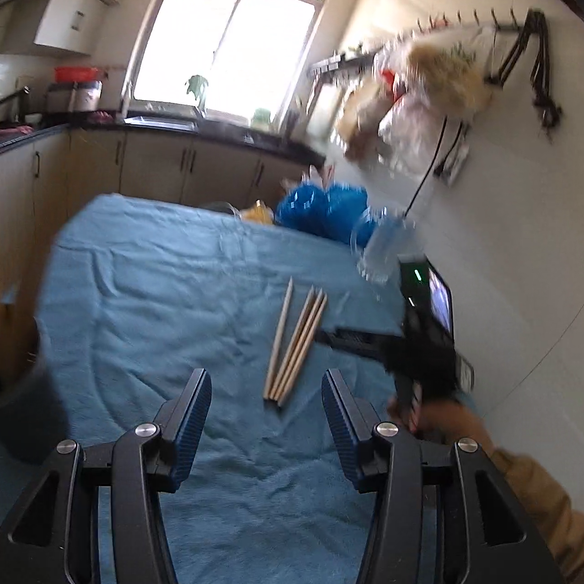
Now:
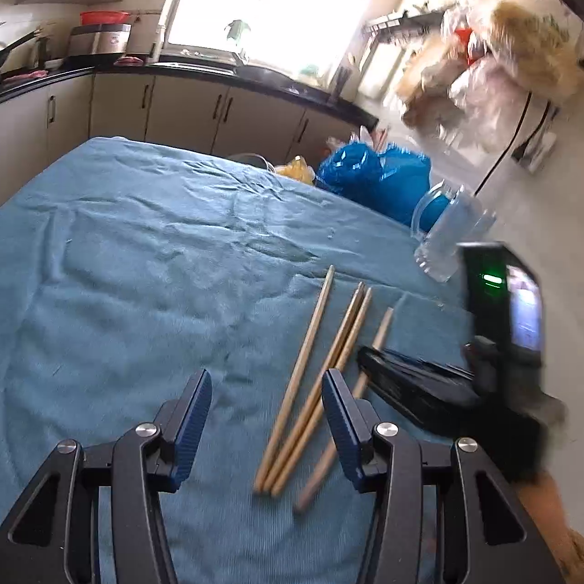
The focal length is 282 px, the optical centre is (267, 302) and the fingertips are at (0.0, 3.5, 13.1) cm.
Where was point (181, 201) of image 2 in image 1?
[184, 244]
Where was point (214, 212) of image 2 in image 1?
[207, 250]
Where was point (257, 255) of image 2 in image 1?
[242, 275]
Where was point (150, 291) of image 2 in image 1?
[179, 300]
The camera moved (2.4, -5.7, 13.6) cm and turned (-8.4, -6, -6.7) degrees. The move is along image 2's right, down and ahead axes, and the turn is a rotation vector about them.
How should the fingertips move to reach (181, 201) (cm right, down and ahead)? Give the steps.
Same point in image 1: (184, 244)
Lens distortion: small
Corrected for the turn = (184, 244) rotated by (8.4, 6, 6.7) degrees = (222, 193)
Shift in x = 222 − 181 = 41 px
Pixels from centre = 222 − 267 = -45 px
Depth = (focal length × move right − pixels from centre × move ahead) ÷ shift = (282 × 2.4 − (-45) × 13.6) ÷ 41 = (676.8 − (-612)) ÷ 41 = 1288.8 ÷ 41 = 31.4 cm
Right of the camera ≈ -10.4 cm
Down from the camera ≈ -12.2 cm
From the fingertips = (right, down, depth) − fingertips = (-10.4, -12.2, 31.4) − (0.0, 3.5, 13.1) = (-10.4, -15.7, 18.3) cm
Is that point where the fingertips would close? no
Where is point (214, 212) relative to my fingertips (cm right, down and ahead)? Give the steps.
Same point in image 1: (207, 250)
Lens distortion: small
Corrected for the turn = (207, 250) rotated by (8.4, 6, 6.7) degrees = (245, 202)
Shift in x = 245 − 214 = 31 px
Pixels from centre = 245 − 267 = -22 px
Depth = (focal length × move right − pixels from centre × move ahead) ÷ shift = (282 × 2.4 − (-22) × 13.6) ÷ 31 = (676.8 − (-299.2)) ÷ 31 = 976 ÷ 31 = 31.5 cm
Right of the camera ≈ -6.3 cm
Down from the camera ≈ -10.6 cm
From the fingertips = (right, down, depth) − fingertips = (-6.3, -10.6, 31.5) − (0.0, 3.5, 13.1) = (-6.3, -14.1, 18.4) cm
Is that point where the fingertips would close? no
